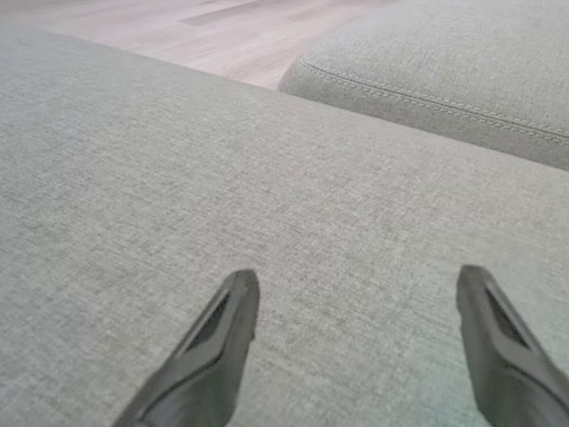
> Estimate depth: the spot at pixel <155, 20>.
Close to 175.9 centimetres.
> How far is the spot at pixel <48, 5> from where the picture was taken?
Around 184.2 centimetres.
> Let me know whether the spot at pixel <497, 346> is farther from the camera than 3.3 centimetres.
yes
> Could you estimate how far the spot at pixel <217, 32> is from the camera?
It's about 168.3 centimetres away.
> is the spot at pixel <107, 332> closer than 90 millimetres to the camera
no
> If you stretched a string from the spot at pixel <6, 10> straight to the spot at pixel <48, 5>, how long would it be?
Looks like 13.6 centimetres.
